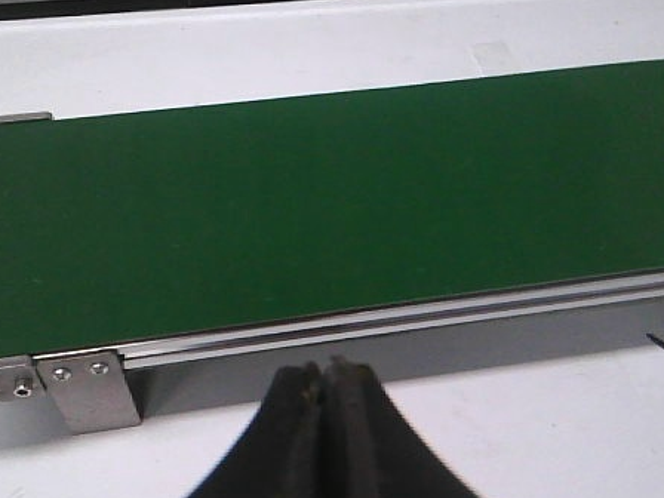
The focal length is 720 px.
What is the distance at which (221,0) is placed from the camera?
58.7 cm

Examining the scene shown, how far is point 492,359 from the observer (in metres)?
0.393

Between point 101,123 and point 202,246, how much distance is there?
0.105 meters

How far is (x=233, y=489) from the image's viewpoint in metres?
0.081

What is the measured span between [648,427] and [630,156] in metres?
0.141

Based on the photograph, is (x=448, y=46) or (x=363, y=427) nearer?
(x=363, y=427)

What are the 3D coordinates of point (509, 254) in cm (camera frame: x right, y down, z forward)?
(8.4, 0.2, 34.7)

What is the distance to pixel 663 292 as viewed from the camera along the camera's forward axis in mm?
357

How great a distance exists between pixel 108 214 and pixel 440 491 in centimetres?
30.5

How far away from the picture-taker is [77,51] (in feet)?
1.779

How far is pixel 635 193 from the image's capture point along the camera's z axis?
374 millimetres

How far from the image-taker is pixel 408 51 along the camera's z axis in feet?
1.827

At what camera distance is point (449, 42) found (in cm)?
56.5

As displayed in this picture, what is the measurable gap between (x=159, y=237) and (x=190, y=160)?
0.175 feet

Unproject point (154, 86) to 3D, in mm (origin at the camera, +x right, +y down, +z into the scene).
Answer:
(-127, -117, 522)

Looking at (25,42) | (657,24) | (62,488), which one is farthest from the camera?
(657,24)

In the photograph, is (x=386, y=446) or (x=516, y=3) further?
(x=516, y=3)

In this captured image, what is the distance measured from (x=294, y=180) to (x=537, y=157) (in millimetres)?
130

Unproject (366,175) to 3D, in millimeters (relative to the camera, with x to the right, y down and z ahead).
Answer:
(18, -38, 378)

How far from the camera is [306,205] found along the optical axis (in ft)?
1.196

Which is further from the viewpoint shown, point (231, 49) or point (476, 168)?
point (231, 49)

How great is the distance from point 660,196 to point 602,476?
142 millimetres

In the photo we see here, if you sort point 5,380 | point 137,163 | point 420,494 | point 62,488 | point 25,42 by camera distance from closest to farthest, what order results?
point 420,494, point 5,380, point 62,488, point 137,163, point 25,42
